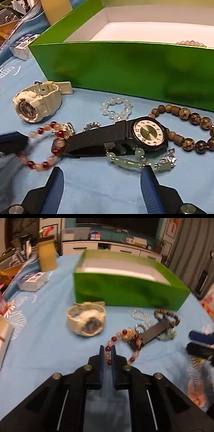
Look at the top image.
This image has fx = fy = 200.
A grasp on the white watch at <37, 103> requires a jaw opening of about 3.3 inches.
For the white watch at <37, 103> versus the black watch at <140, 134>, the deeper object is the white watch.
